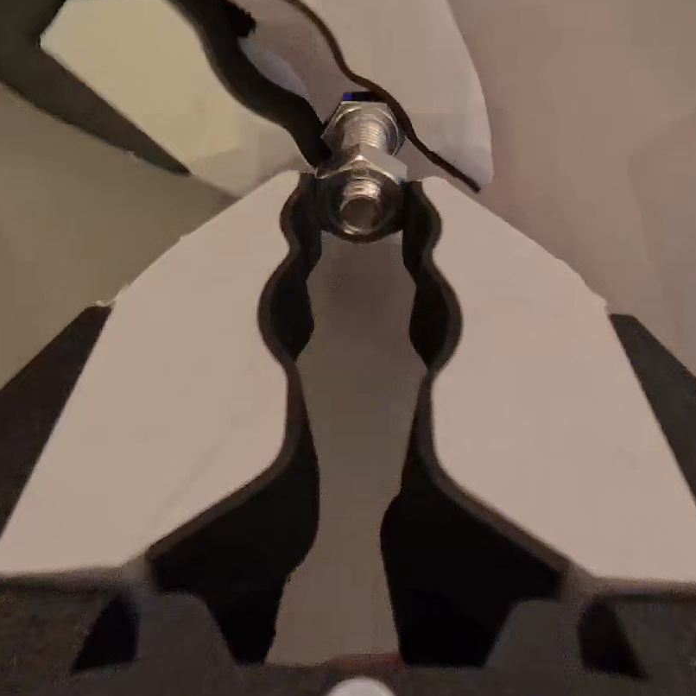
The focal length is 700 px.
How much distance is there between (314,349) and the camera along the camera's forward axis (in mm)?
221

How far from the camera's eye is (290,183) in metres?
0.12

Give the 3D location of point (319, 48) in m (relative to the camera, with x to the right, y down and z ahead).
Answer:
(-0.011, -0.113, 0.246)

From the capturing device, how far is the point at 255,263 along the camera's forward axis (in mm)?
100

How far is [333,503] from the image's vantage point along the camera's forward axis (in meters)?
0.21

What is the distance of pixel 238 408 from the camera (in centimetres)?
8.0

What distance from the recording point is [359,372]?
215 millimetres

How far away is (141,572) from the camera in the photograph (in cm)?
6.6

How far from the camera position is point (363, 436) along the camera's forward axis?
21.0 centimetres

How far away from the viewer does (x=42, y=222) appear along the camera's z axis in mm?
264

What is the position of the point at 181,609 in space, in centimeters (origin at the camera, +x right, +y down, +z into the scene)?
(-1.4, 2.1, 6.3)

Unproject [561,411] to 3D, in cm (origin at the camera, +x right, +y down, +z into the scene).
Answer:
(2.4, 0.6, 8.0)
